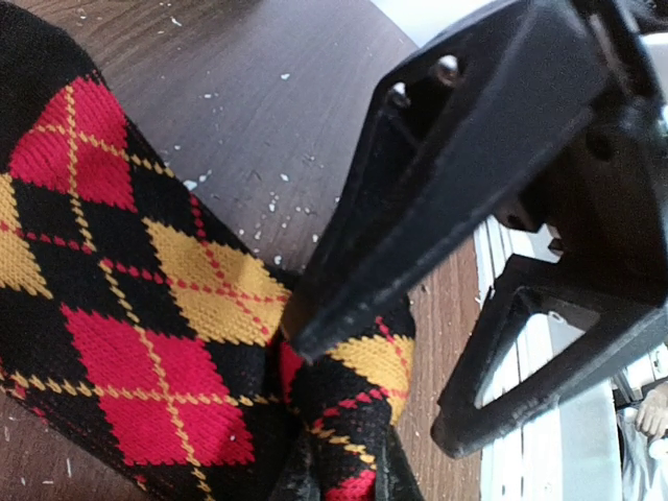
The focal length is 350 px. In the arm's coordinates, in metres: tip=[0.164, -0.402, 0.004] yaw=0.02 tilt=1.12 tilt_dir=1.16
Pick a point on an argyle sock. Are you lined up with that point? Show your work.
Argyle sock: at (142, 344)
Where the gripper would land if lowered vertically: (346, 439)
Offset right in the picture ≈ -0.060 m
Offset up in the picture ≈ 0.016 m
Picture right, in the arm's axes = (cos(yaw), sin(yaw)) = (cos(0.02), sin(0.02)) = (1.000, 0.020)
Picture up, in the arm's axes = (-sin(yaw), cos(yaw)) = (-0.020, 1.000)
Move = offset right × picture right + offset up × picture up = -0.060 × (1.000, 0.020) + 0.016 × (-0.020, 1.000) = (-0.060, 0.015) m
Target = tip + move = (0.164, -0.402) + (-0.060, 0.015) = (0.104, -0.387) m
Distance to move = √((-0.060)² + 0.015²) = 0.062 m
Lined up (within 0.02 m)? 0.062 ≥ 0.02, so no
